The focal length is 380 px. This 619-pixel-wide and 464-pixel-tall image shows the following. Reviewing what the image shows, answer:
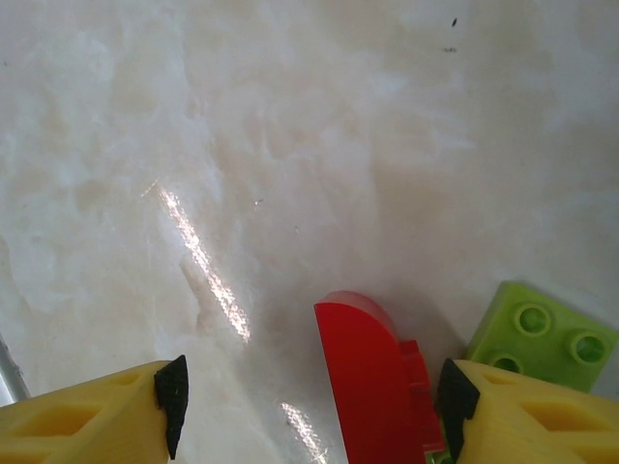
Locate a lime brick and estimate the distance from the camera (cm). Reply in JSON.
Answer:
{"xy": [542, 333], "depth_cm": 10.6}

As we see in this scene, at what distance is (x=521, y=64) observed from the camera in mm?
121

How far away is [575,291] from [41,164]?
0.20m

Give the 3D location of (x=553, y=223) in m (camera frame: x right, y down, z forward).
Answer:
(0.076, -0.004, 0.118)

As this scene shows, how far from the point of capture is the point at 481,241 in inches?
4.78

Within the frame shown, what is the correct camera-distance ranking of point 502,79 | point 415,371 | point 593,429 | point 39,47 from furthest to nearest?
point 39,47
point 502,79
point 415,371
point 593,429

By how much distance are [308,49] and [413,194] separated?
0.210 feet

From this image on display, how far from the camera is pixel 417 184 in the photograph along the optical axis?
12.6 centimetres

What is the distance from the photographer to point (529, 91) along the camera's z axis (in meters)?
0.12

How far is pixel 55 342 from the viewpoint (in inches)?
5.87

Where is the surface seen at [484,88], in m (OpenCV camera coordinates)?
(0.057, -0.048, 0.123)

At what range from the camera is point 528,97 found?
121 mm

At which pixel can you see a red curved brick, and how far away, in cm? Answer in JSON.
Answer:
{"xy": [363, 378], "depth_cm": 9.7}

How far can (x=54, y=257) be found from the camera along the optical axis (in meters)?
0.15

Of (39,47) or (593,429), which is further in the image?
(39,47)

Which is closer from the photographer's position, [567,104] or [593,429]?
[593,429]

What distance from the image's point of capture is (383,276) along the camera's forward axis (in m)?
0.13

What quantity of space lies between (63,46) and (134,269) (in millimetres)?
98

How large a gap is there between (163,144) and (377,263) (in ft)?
0.30
